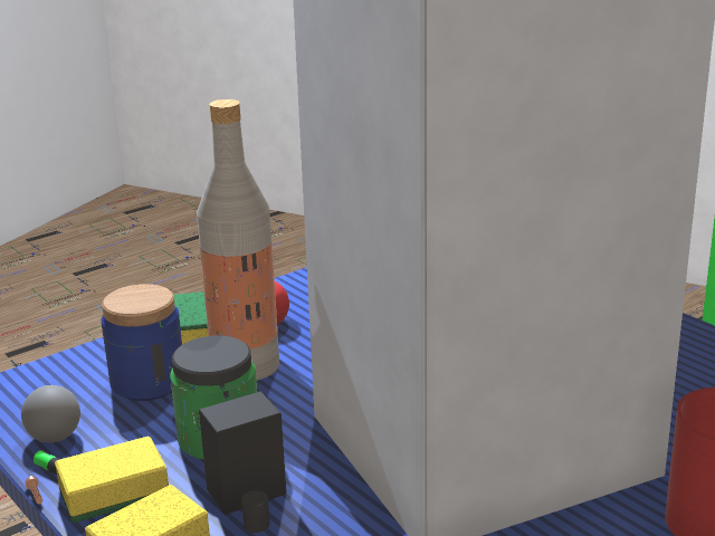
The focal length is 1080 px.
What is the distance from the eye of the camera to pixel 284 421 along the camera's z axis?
43.41 inches

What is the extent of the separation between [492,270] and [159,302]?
0.43m

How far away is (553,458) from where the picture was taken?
0.93 metres

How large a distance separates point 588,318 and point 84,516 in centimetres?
47.3

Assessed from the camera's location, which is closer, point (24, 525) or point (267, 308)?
point (267, 308)

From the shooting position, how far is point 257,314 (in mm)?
1149

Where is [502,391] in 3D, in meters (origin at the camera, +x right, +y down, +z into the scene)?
(0.117, 0.100, 0.878)

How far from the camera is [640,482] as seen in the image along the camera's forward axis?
0.99 m

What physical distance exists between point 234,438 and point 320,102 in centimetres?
29.9

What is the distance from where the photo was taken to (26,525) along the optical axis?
7.875 feet

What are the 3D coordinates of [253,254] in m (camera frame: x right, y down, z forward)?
(-0.108, -0.014, 1.119)

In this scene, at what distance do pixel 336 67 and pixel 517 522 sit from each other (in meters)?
0.42

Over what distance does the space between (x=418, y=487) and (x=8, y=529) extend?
175.3 centimetres

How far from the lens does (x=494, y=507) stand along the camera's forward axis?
0.92 meters

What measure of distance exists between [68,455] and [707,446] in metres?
0.60

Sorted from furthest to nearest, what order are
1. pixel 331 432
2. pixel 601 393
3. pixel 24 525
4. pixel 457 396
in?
pixel 24 525
pixel 331 432
pixel 601 393
pixel 457 396

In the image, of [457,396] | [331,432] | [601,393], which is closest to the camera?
[457,396]

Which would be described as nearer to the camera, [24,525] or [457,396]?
[457,396]

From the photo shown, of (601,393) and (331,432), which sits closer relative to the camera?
(601,393)

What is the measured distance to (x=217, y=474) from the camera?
956 millimetres

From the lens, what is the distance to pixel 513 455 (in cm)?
91.0

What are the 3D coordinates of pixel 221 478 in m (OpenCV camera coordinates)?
(-0.119, 0.184, 0.948)

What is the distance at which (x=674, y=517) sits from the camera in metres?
0.92
